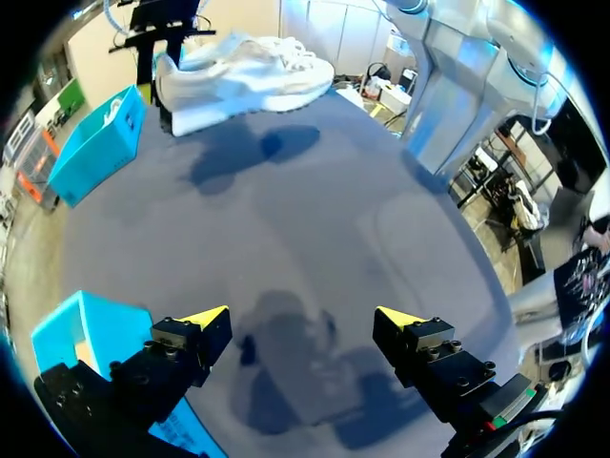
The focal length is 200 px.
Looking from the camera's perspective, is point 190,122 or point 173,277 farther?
point 173,277

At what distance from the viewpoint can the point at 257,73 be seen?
19.4 centimetres

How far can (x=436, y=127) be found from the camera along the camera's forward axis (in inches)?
21.33

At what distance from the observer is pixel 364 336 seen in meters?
0.251

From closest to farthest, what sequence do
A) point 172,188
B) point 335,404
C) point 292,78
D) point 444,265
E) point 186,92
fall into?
point 186,92 → point 335,404 → point 292,78 → point 444,265 → point 172,188

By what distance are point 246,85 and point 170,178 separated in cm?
26.0

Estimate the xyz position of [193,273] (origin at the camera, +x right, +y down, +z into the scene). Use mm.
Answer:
(-167, 60, 268)

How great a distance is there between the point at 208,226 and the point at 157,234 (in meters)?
0.103

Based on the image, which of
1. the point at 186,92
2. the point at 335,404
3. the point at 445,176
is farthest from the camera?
the point at 445,176

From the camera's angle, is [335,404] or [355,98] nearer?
[335,404]

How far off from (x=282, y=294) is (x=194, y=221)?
0.620 ft

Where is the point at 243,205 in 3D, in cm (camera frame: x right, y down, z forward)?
(-10.0, -4.7, 32.5)

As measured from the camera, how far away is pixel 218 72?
164 millimetres

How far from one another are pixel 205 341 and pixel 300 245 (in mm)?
231

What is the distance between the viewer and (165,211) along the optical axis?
30.8 centimetres

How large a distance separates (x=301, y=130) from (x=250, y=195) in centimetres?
21.3

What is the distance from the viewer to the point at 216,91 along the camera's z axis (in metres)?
0.185

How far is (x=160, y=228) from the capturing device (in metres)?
0.293

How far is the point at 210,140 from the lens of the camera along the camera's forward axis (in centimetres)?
39.5

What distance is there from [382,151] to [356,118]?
13.6cm

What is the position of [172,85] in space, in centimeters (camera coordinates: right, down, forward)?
(-15.6, -17.8, 15.3)

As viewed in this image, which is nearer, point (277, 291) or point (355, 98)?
point (277, 291)

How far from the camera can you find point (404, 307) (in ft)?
0.889
